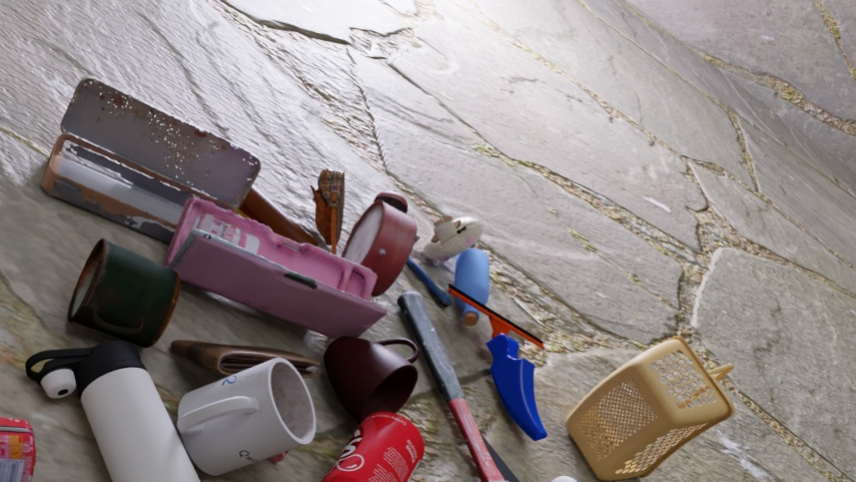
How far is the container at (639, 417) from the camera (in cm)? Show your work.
Opposite edges: (588, 466), (731, 365)
True size ≈ 22.9 cm
Size in pixels = √((731 − 588)² + (466 − 365)²) = 175 px
Focal length ≈ 920 px
Depth = focal length × true size / size in pixels = 920 × 22.9 / 175 = 120.4 cm
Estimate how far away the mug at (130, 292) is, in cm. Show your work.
Opposite edges: (78, 276), (171, 316)
True size ≈ 9.5 cm
Size in pixels = √((171 − 78)² + (316 − 276)²) = 101 px
Depth = focal length × true size / size in pixels = 920 × 9.5 / 101 = 86.5 cm
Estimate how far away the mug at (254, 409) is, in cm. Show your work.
Opposite edges: (183, 445), (310, 394)
True size ≈ 12.4 cm
Size in pixels = √((310 − 183)² + (445 − 394)²) = 137 px
Depth = focal length × true size / size in pixels = 920 × 12.4 / 137 = 83.3 cm
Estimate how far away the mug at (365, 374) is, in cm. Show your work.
Opposite edges: (326, 374), (418, 374)
True size ≈ 10.1 cm
Size in pixels = 418 − 326 = 92 px
Depth = focal length × true size / size in pixels = 920 × 10.1 / 92 = 101.0 cm
